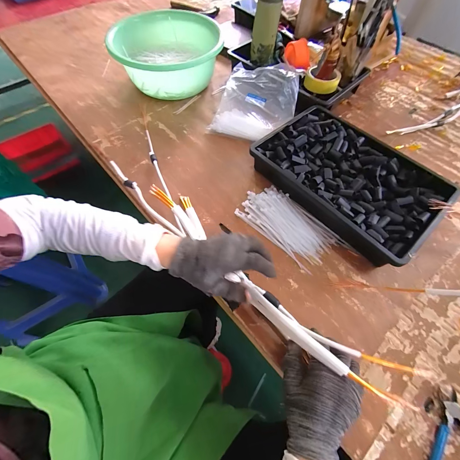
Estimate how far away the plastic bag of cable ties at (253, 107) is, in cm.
61.4
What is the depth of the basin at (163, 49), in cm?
66.7
